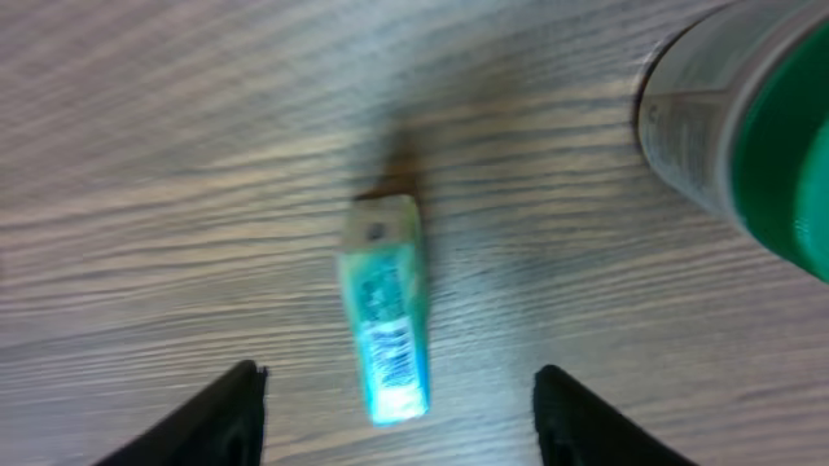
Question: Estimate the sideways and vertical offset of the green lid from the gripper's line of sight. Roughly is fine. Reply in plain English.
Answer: Aligning the claw with the green lid in the gripper's own frame takes 78 millimeters right and 50 millimeters up.

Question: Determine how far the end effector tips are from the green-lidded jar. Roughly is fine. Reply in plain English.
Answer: The separation between the fingertips and the green-lidded jar measures 105 millimeters.

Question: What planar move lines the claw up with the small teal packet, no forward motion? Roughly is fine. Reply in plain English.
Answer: To point right at the small teal packet, I need to shift 9 millimeters left and 6 millimeters up.

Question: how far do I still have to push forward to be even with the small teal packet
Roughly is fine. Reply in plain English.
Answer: The forward offset of the small teal packet from the gripper's fingertips along the tool axis is 46 millimeters.

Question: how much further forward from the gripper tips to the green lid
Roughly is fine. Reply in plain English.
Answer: For the fingertips to be even with the green lid, the arm must advance 16 millimeters.

